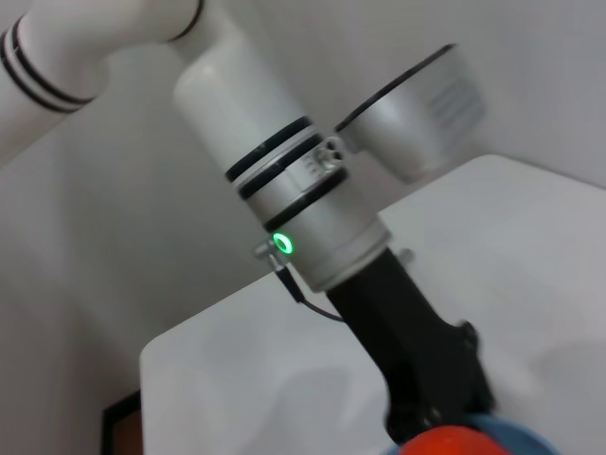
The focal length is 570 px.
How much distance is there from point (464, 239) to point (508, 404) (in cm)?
25.8

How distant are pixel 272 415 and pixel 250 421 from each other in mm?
23

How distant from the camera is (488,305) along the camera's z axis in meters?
0.556

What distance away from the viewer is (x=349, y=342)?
0.596 m

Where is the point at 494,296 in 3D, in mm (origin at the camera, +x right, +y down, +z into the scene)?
(181, 66, 563)

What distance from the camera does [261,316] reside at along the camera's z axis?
2.340 ft

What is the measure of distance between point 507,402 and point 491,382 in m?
0.026

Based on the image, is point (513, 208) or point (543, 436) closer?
point (543, 436)

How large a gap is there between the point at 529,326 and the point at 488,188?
286 mm

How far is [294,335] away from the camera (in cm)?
64.9

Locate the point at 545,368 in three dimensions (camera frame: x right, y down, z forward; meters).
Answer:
(0.189, 0.111, 0.463)

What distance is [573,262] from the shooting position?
1.836 ft

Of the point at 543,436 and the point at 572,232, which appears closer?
the point at 543,436

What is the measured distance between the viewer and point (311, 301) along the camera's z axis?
0.691 meters

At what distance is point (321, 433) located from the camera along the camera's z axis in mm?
505

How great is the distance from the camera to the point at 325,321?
0.645 metres

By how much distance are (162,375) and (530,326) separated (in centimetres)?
42.2

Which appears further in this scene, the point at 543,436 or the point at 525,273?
the point at 525,273

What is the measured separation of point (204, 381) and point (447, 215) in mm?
362

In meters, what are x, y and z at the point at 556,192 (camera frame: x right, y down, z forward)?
(0.290, -0.042, 0.679)

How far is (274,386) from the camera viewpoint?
588 millimetres
